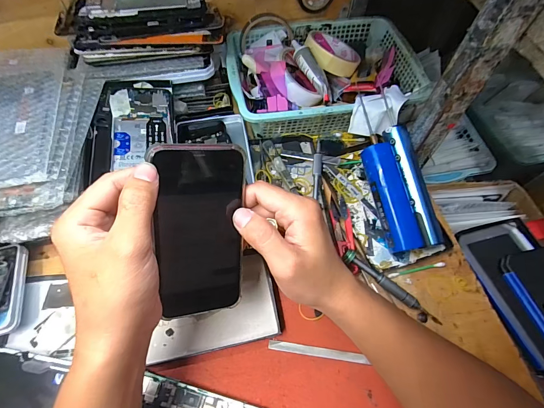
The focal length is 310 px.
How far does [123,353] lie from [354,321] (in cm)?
17.8

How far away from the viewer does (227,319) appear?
0.34 meters

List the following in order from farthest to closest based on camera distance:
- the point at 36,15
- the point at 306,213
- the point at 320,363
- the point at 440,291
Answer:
the point at 36,15 > the point at 440,291 > the point at 320,363 > the point at 306,213

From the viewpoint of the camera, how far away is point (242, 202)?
26.6 centimetres

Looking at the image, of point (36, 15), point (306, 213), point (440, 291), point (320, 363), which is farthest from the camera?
point (36, 15)

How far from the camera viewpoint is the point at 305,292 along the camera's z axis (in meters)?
0.25

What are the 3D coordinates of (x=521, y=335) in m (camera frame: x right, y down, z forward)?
(0.272, 0.143, 0.348)

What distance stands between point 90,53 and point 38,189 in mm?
201

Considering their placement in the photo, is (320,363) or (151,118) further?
(151,118)

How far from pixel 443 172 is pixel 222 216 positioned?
46.1cm

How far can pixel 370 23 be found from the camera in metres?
0.50

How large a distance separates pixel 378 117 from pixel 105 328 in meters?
0.38

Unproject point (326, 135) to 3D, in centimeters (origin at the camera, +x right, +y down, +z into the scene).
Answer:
(8.1, -10.2, 46.6)

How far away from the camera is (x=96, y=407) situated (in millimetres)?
202

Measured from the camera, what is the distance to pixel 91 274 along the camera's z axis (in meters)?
0.20

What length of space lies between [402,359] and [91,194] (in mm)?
274

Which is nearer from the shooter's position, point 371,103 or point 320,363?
point 320,363

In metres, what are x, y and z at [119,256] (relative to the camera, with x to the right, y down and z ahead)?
(-0.096, 0.033, 0.192)

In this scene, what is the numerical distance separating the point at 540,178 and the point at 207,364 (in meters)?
0.63

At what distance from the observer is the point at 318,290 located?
0.25 m

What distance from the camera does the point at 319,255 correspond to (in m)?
0.25

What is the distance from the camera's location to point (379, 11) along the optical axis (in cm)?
84.9
